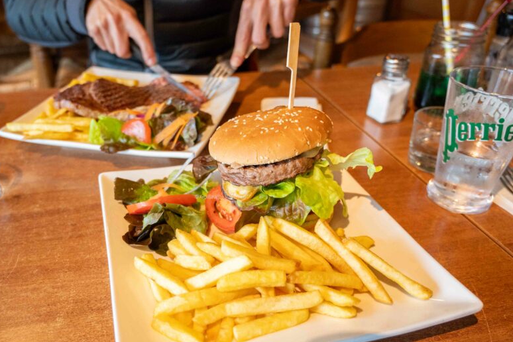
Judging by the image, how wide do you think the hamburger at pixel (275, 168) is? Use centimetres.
I'd say 9.0 centimetres.
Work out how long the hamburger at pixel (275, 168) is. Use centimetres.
Somewhere around 14.5 centimetres.
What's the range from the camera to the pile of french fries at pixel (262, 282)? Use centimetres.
Looks like 33.4 centimetres.
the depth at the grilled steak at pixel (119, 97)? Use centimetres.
Roughly 62.1 centimetres.
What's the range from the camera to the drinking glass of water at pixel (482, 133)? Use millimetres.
It's about 424 millimetres away.
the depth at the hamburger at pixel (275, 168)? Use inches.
Its depth is about 16.1 inches.
